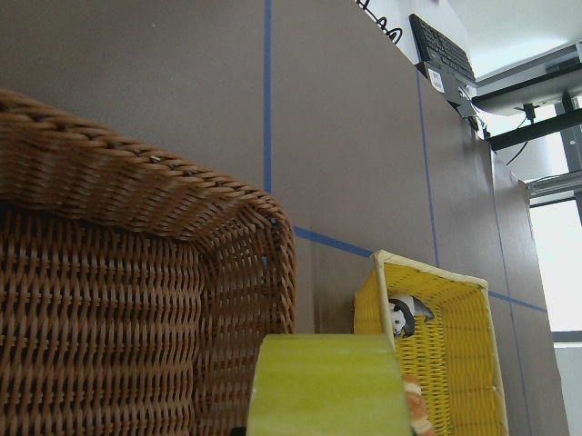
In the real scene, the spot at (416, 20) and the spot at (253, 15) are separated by 869 mm, point to point.
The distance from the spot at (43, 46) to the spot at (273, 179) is 214 mm.
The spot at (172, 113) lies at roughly 336 mm from the camera.
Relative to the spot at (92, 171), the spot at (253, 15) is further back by 217 mm.
